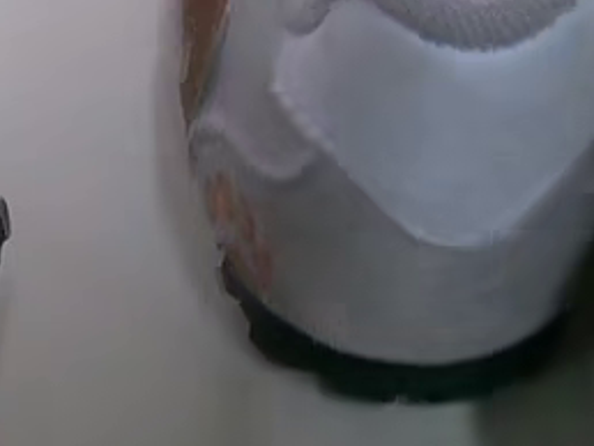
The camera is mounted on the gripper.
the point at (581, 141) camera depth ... 8.9 cm
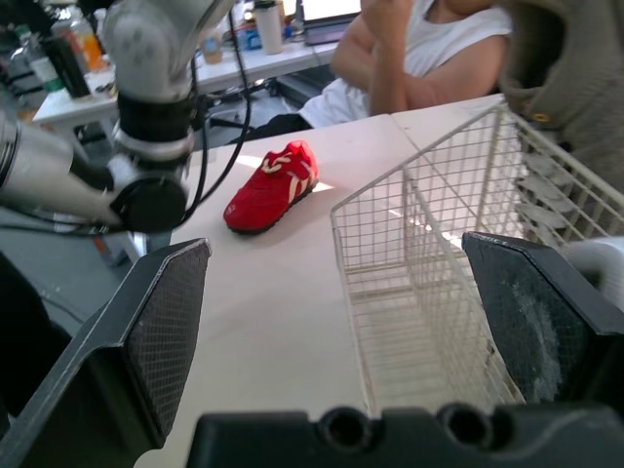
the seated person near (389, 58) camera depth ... 80.0 cm
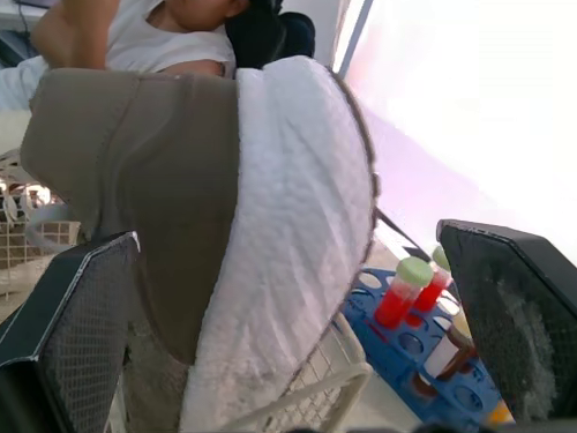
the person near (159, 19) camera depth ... 98.5 cm
